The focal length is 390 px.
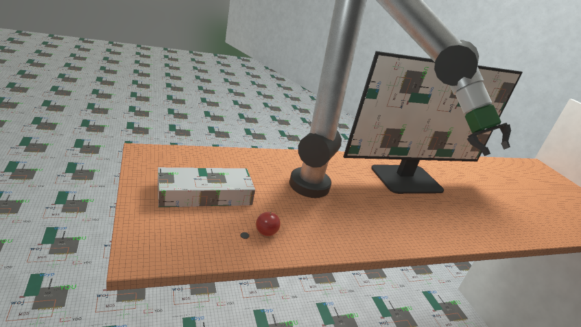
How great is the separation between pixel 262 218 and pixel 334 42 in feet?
1.530

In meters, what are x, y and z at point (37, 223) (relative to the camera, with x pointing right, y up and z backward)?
(-1.312, -0.312, -2.025)

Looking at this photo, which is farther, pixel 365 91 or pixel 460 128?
pixel 460 128

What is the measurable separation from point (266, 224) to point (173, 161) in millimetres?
404

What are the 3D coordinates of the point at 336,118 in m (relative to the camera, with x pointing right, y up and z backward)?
(0.126, 0.122, -1.058)

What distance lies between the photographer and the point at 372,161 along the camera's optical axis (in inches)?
56.32

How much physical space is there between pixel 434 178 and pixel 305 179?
54.9 cm

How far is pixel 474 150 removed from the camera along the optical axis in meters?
1.379

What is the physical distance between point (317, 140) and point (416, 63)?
36.8 cm

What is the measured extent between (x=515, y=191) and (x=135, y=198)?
1.321m

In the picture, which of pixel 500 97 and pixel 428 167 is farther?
pixel 428 167

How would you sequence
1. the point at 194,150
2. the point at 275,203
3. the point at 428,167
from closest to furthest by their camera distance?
1. the point at 275,203
2. the point at 194,150
3. the point at 428,167

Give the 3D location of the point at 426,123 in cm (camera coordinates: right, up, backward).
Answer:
(43.5, 12.8, -124.8)

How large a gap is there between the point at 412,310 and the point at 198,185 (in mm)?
1526

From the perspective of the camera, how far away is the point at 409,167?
1343mm

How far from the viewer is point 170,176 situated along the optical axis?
3.289 feet

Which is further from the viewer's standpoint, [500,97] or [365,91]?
[500,97]

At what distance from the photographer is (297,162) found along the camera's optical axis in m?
1.312

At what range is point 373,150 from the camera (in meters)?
1.242

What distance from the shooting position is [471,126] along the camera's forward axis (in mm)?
944

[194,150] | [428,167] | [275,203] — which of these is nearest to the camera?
[275,203]

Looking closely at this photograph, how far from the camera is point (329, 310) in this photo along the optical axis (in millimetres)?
1920

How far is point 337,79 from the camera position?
3.269ft
